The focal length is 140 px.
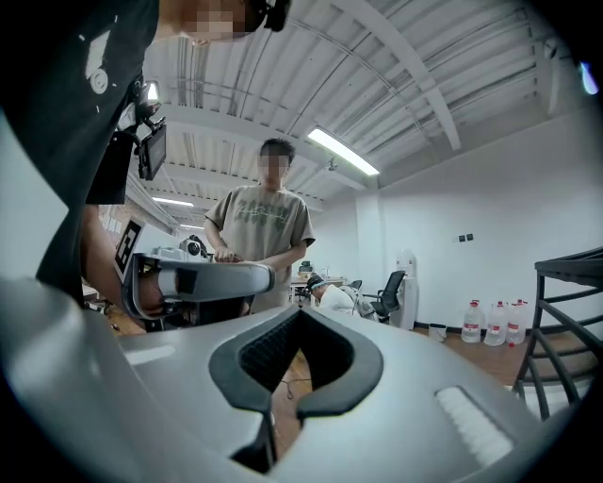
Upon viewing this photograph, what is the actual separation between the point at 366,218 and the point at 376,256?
765 mm

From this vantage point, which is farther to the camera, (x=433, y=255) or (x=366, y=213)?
(x=366, y=213)

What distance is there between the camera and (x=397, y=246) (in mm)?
2116

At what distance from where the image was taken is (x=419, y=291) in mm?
1699

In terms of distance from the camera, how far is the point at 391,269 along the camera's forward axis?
215.2 centimetres

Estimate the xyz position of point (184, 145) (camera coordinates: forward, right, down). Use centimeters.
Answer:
(184.3, -212.4, -167.5)

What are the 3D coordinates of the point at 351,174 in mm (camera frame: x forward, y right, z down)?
(2359, 899, -1147)

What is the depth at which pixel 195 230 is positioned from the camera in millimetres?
3840

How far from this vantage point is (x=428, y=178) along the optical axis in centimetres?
167.2

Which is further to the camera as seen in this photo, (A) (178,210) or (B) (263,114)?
(A) (178,210)

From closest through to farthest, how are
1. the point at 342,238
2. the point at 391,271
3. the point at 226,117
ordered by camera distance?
the point at 226,117, the point at 391,271, the point at 342,238

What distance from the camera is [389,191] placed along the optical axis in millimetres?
2266

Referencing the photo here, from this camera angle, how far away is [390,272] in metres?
2.152

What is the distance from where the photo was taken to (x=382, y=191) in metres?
2.378

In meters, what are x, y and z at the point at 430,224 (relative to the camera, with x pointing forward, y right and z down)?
(1.679, 1.898, -0.216)

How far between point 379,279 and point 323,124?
2.620 metres

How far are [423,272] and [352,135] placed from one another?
2.274m

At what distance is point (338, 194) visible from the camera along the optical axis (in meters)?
3.474

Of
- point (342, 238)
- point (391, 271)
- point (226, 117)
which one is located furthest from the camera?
point (342, 238)

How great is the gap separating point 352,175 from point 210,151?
2648 millimetres

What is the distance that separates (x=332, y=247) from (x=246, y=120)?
3101 millimetres

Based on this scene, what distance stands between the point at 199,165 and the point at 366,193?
3.519m

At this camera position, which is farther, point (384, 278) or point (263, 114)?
point (384, 278)
